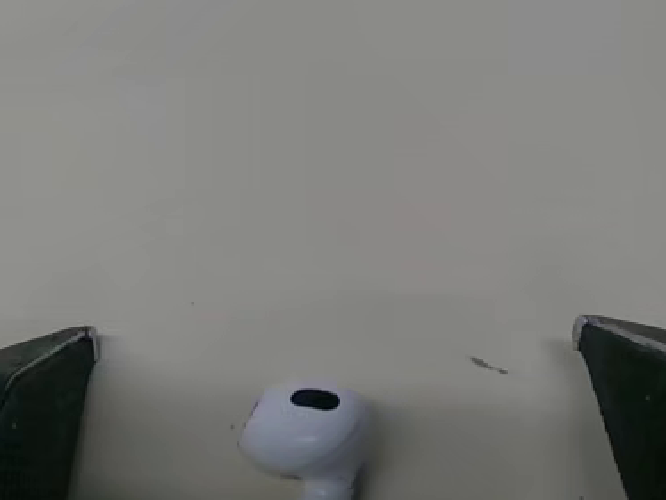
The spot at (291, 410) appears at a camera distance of 9.1 centimetres.
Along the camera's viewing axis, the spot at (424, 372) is 10.3 centimetres out.
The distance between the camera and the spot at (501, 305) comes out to 11.1 centimetres.
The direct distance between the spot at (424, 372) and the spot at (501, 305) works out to 1.8 centimetres.
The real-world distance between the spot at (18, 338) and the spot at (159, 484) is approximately 3.1 centimetres.
